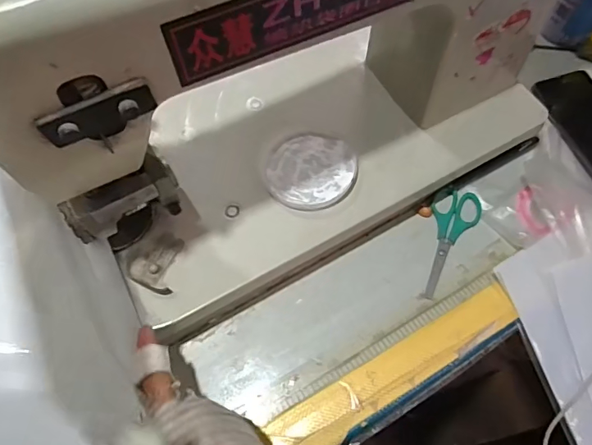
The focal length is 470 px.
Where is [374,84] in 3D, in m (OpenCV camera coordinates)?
(0.084, -0.145, 0.492)

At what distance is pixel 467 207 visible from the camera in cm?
48.5

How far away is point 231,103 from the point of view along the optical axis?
19.43 inches

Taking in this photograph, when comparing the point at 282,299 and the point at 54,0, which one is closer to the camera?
the point at 54,0

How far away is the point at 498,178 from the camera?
497mm

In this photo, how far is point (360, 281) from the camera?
457 millimetres

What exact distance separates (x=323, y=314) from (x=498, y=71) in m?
0.292

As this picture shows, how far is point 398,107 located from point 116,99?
11.85 inches

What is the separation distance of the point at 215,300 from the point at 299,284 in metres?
0.094

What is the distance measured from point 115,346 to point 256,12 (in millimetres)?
277

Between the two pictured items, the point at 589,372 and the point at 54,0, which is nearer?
the point at 54,0

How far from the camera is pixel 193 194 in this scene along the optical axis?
445mm

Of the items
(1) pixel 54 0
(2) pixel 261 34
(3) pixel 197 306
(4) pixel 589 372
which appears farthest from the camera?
(4) pixel 589 372

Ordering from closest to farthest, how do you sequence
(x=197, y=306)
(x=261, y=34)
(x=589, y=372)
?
(x=261, y=34) → (x=197, y=306) → (x=589, y=372)

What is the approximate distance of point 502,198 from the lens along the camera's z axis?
1.596 ft

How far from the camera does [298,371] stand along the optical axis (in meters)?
0.421

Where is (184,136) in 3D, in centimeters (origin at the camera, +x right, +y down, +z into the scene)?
(-10.9, -8.5, 47.6)

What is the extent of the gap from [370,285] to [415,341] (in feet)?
0.224

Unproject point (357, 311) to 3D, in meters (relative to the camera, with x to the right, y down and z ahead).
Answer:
(0.059, 0.085, 0.443)

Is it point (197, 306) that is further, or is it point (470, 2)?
point (197, 306)

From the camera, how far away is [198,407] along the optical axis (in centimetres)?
33.0

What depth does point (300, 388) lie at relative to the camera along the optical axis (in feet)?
1.360

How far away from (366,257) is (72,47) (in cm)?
31.9
